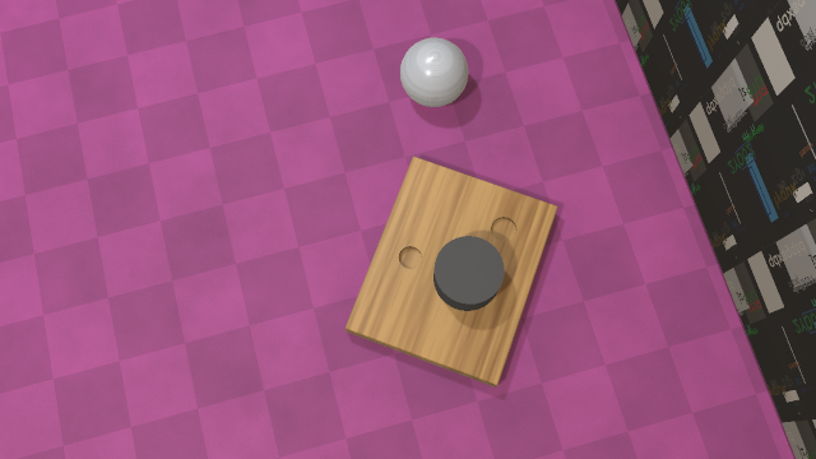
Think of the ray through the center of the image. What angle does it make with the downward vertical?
16°

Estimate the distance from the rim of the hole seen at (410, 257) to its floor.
0.4 cm

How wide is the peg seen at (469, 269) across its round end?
3.7 cm

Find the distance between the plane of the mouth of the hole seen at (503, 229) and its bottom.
0.3 cm

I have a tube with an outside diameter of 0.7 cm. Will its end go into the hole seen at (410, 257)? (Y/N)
Y

